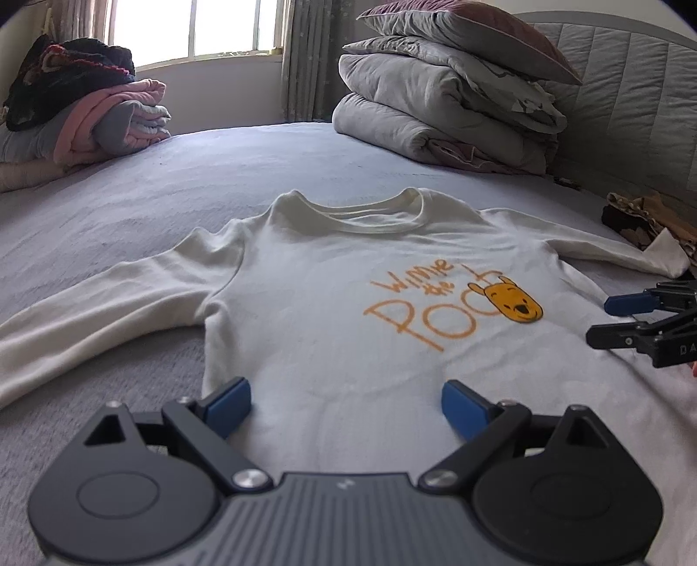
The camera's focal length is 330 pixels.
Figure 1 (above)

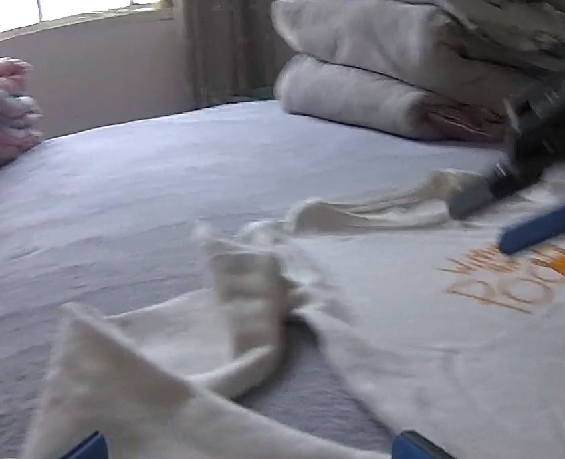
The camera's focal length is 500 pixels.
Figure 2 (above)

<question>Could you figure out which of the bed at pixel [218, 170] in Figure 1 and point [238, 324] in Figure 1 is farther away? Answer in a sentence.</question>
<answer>Measured from the camera, the farther of the bed at pixel [218, 170] in Figure 1 and point [238, 324] in Figure 1 is the bed at pixel [218, 170] in Figure 1.</answer>
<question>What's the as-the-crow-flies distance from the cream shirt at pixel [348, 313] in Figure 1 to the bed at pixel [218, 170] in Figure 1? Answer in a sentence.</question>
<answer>The distance of the cream shirt at pixel [348, 313] in Figure 1 from the bed at pixel [218, 170] in Figure 1 is about 0.480 m.</answer>
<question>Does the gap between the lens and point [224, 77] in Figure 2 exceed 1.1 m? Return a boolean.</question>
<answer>true</answer>
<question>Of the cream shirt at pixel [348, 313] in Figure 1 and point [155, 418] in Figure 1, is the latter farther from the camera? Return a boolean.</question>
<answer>false</answer>
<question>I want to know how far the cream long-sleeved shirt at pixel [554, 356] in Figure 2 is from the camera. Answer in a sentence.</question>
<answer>The z-distance from the camera to the cream long-sleeved shirt at pixel [554, 356] in Figure 2 is 0.227 m.</answer>
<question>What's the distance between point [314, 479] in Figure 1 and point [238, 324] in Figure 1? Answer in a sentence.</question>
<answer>The Euclidean distance from point [314, 479] in Figure 1 to point [238, 324] in Figure 1 measures 0.139 m.</answer>
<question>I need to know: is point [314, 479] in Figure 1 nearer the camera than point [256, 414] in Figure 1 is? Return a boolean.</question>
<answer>true</answer>
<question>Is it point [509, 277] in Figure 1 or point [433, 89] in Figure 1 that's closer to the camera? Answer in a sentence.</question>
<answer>Between point [509, 277] in Figure 1 and point [433, 89] in Figure 1, the one closer to the camera is point [509, 277] in Figure 1.</answer>
